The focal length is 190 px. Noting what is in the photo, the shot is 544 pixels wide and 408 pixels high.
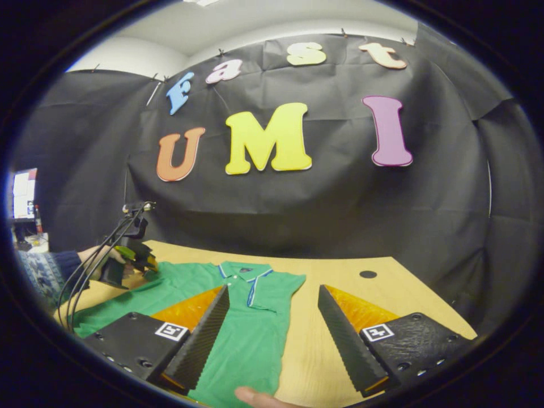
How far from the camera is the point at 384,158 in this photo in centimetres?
50.6

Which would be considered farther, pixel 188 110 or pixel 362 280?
pixel 188 110

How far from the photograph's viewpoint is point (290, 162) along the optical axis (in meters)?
0.640

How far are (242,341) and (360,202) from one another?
57.0 cm

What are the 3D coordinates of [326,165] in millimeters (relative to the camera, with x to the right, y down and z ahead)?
(188, -153, 594)

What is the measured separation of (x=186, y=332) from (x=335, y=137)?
0.677m

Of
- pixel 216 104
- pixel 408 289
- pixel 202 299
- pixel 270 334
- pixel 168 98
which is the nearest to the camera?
pixel 202 299

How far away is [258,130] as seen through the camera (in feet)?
2.242

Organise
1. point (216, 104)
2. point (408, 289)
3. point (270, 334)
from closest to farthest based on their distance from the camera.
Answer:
point (270, 334) < point (408, 289) < point (216, 104)

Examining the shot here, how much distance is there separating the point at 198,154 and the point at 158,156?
29.7 centimetres

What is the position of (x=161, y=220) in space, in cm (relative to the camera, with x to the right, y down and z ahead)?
(-58.4, 9.6, 83.1)

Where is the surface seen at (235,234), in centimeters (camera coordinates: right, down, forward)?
(-15.0, 14.0, 72.5)

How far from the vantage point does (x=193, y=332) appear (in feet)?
0.221

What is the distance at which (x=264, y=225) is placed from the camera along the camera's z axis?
0.680 m

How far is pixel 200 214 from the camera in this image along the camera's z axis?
0.746m

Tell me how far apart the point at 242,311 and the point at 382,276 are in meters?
0.397

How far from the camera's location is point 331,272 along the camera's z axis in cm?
49.9

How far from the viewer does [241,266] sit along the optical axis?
0.550m

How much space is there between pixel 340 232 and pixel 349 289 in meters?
0.264

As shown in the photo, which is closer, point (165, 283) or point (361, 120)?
point (165, 283)

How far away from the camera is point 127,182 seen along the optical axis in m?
0.850

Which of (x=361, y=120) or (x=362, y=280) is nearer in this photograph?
(x=362, y=280)

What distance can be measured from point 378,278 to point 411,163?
0.448 metres
